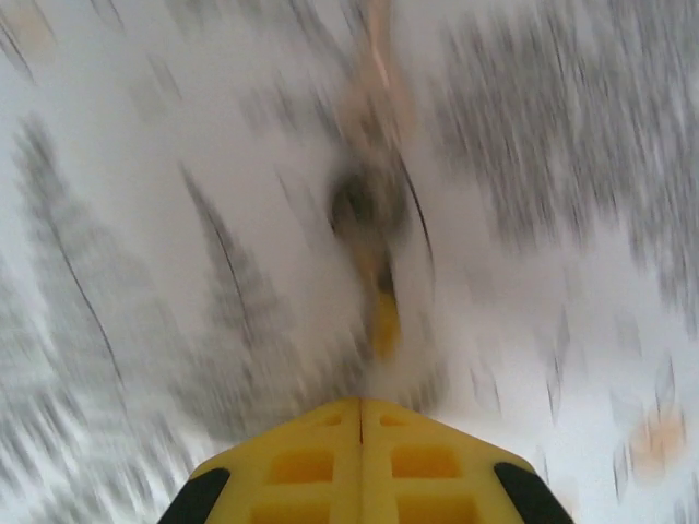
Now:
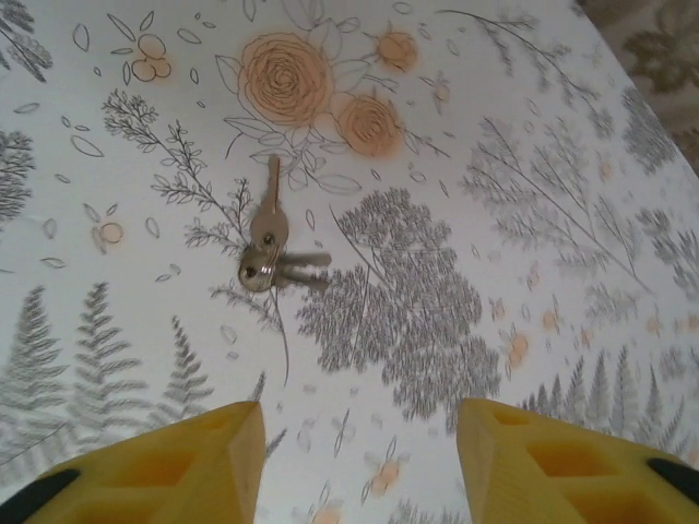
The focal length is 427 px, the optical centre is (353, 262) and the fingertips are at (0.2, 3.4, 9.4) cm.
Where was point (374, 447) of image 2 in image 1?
[623, 376]
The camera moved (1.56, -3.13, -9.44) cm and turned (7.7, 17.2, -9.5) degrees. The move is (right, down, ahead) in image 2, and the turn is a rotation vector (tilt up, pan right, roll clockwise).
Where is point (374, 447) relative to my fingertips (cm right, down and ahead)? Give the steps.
Match in image 1: (623, 376)
Lens distortion: small
Without the rotation = (623, 376) rotated by (-7.7, -17.2, 9.5) degrees = (453, 452)
Shift in x = 453 − 374 = 79 px
Pixels from centre = 453 − 353 = 100 px
Depth = (focal length × move right − pixels from centre × move ahead) / shift = (427 × 1.56 − 100 × (-9.44)) / 79 = (666.12 − (-944)) / 79 = 1610.12 / 79 = 20.4 cm
Right of the camera = (x − centre x) × depth / focal length = (374 − 353) × 20.4 / 427 = 1.0 cm
Down from the camera = (y − centre y) × depth / focal length = (447 − 262) × 20.4 / 427 = 8.8 cm
Offset = (right, down, depth) − fingertips = (1.0, 8.8, 20.4) − (0.2, 3.4, 9.4) = (0.8, 5.4, 11.0) cm
Is that point where the fingertips would close? no
